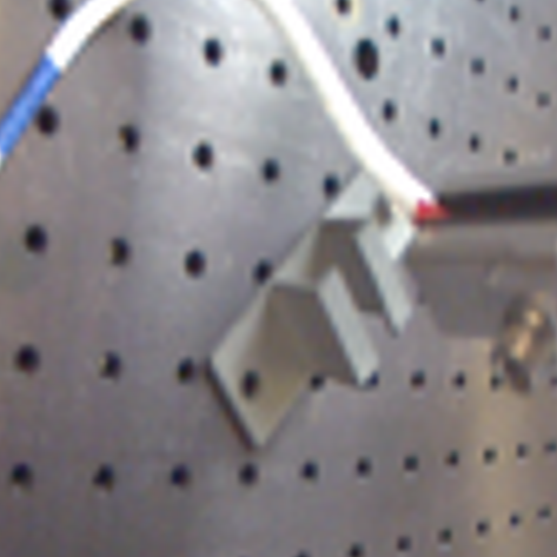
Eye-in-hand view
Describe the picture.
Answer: A bent grey piece sits against a perforated metal surface, with a white cable-like strand running to a red-tipped dark part at the right and a blue and white strand at the top left.
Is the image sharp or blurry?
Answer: Blurry and low resolution
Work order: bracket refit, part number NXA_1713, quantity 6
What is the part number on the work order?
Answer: The part number is NXA_1713.
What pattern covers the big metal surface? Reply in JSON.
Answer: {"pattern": "rows of small dark holes"}
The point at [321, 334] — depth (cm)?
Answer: 21.2cm
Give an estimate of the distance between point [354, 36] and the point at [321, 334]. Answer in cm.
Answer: 8.2cm
